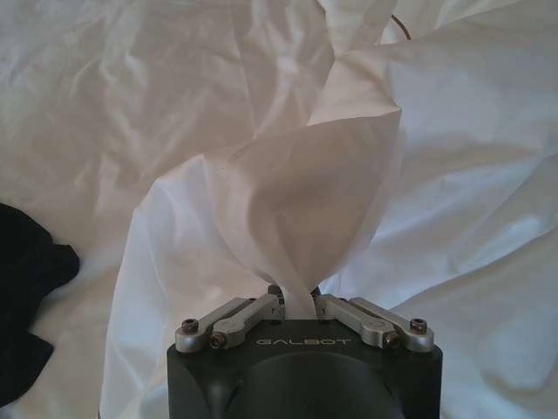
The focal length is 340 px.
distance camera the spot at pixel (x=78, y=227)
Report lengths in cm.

44.7 centimeters

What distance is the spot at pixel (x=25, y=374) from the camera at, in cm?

34.2 centimeters

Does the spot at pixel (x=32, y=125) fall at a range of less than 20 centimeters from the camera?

Nope

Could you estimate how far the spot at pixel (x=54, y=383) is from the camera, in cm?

34.3 centimeters

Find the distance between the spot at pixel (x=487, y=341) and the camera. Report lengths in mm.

260 millimeters

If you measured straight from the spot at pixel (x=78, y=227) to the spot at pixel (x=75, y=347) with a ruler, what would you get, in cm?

15.8 centimeters

